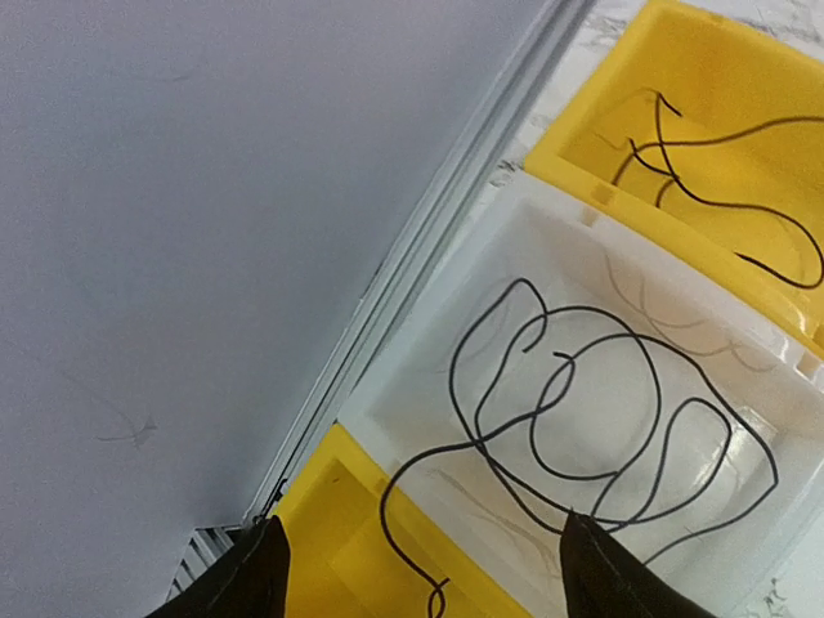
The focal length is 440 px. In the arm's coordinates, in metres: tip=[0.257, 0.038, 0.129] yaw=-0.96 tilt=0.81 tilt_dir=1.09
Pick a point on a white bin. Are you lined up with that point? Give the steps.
White bin: at (542, 237)
Where the gripper would land, going straight down: (534, 483)
Error right in the picture ≈ 0.022 m
Error up in the picture ≈ 0.101 m
Picture right, in the arm's axes = (cos(yaw), sin(yaw)) = (cos(-0.96), sin(-0.96)) = (0.574, -0.819)
Picture up, in the arm's axes = (-sin(yaw), cos(yaw)) = (0.819, 0.574)
Move = error right × picture right + error up × picture up = 0.022 × (0.574, -0.819) + 0.101 × (0.819, 0.574) = (0.095, 0.040) m
New position = tip + move = (0.257, 0.038) + (0.095, 0.040) = (0.352, 0.078) m
Distance to move = √(0.095² + 0.040²) = 0.103 m
Lined up (within 0.02 m)? 0.103 ≥ 0.02, so no
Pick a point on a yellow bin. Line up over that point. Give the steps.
Yellow bin: at (730, 80)
Where the gripper would land, going straight down: (534, 483)
Error right in the picture ≈ 0.127 m
Error up in the picture ≈ 0.170 m
Picture right, in the arm's axes = (cos(yaw), sin(yaw)) = (cos(-0.96), sin(-0.96)) = (0.574, -0.819)
Picture up, in the arm's axes = (-sin(yaw), cos(yaw)) = (0.819, 0.574)
Move = error right × picture right + error up × picture up = 0.127 × (0.574, -0.819) + 0.170 × (0.819, 0.574) = (0.212, -0.006) m
New position = tip + move = (0.257, 0.038) + (0.212, -0.006) = (0.469, 0.032) m
Distance to move = √(0.212² + (-0.006)²) = 0.212 m
Lined up to begin with (within 0.02 m)? 0.212 ≥ 0.02, so no
